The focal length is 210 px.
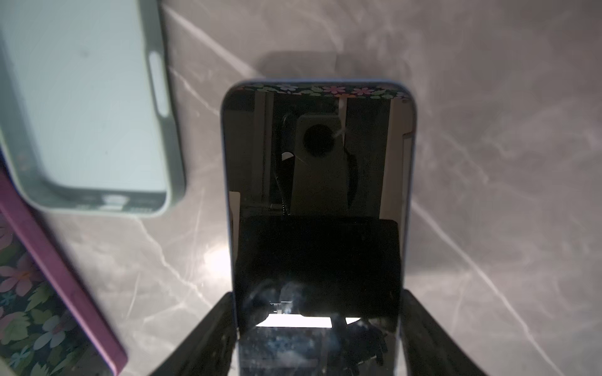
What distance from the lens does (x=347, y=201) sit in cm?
7.6

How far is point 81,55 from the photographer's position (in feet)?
0.29

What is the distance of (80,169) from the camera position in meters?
0.10

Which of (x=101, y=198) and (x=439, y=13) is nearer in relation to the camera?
(x=439, y=13)

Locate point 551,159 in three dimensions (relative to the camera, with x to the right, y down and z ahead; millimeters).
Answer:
(101, -9, 89)

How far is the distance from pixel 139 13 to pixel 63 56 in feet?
0.14

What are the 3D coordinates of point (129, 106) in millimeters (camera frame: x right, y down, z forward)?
(-82, -32, 94)

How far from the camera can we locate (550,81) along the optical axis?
82mm

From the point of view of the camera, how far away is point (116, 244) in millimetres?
114

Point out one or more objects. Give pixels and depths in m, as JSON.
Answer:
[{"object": "phone", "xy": [317, 194], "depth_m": 0.076}]

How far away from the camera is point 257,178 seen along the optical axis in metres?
0.07

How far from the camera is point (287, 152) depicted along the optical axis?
0.241 feet

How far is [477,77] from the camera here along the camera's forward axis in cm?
8.3

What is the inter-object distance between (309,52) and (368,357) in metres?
0.12

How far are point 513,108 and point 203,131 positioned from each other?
0.429 feet

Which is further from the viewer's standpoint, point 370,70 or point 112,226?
point 112,226

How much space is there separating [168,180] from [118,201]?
0.03 meters
